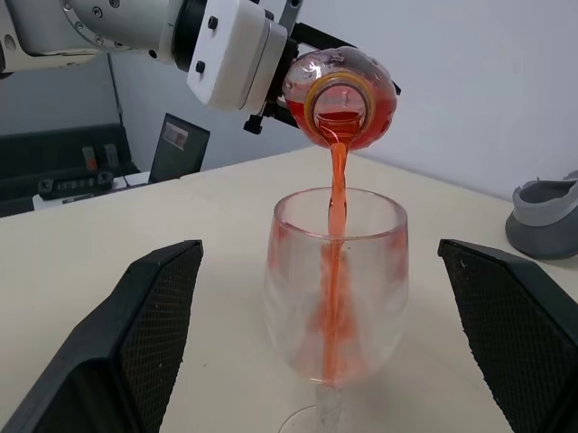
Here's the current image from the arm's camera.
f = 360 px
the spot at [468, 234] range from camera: 491 millimetres
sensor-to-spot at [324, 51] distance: 165 millimetres
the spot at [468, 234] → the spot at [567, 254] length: 113 millimetres
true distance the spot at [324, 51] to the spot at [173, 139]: 883 millimetres
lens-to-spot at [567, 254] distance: 408 millimetres
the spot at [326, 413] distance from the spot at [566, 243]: 376 millimetres
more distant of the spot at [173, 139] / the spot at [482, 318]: the spot at [173, 139]
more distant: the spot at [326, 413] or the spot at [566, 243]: the spot at [566, 243]
